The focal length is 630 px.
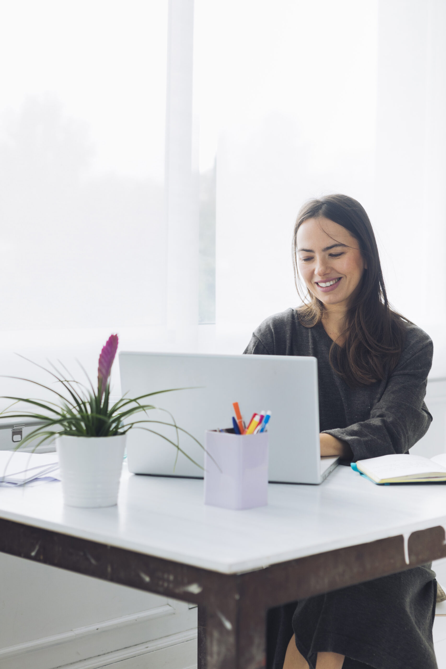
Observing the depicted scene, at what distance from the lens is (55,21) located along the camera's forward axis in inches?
65.0

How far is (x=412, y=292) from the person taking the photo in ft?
8.73

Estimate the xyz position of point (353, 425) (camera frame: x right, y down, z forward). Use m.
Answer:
(0.27, 0.19, 1.27)

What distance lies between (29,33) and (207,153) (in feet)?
2.08

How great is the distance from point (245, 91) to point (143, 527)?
65.5 inches

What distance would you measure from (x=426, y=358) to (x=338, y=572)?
0.89 meters

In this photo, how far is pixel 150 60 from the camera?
1869 mm

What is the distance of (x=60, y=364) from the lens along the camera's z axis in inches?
64.6

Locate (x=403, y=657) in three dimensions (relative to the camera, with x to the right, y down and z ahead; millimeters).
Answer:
(308, 552, 1069)

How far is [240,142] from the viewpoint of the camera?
6.73 feet

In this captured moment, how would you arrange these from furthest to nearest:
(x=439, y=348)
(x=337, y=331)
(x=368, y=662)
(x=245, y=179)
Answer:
1. (x=439, y=348)
2. (x=245, y=179)
3. (x=337, y=331)
4. (x=368, y=662)

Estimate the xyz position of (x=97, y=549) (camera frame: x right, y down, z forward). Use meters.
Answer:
(-0.15, 0.26, 0.76)

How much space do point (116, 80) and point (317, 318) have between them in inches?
34.9

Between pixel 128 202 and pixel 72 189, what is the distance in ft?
0.59

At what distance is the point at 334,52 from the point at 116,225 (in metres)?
1.18

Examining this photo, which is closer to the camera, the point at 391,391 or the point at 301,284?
the point at 391,391

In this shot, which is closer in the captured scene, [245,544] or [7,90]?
[245,544]

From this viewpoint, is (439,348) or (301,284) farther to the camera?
(439,348)

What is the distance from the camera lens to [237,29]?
6.72 ft

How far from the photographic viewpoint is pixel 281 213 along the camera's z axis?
2.14 metres

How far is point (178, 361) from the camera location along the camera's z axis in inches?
39.6

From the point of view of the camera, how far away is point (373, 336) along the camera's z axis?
1590 mm

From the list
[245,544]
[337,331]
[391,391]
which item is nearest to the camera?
[245,544]
